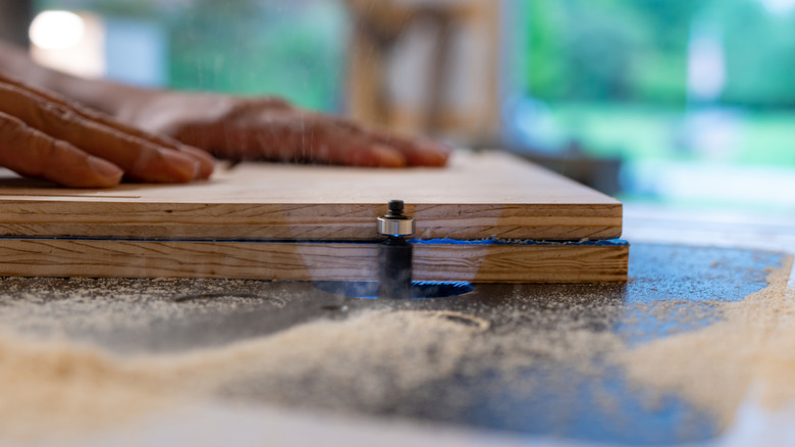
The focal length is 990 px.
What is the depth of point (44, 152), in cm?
49.3
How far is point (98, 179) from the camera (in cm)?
49.9
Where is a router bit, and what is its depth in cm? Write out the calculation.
Location: (395, 253)
Edge pixels: (393, 298), (396, 200)
Size in the image = √((396 − 393)² + (298 − 200)²) = 98 px
Real size ≈ 4.5 cm
Depth = focal length × real size ÷ size in the image = 990 × 4.5 ÷ 98 = 45.5 cm
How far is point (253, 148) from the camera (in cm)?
66.3
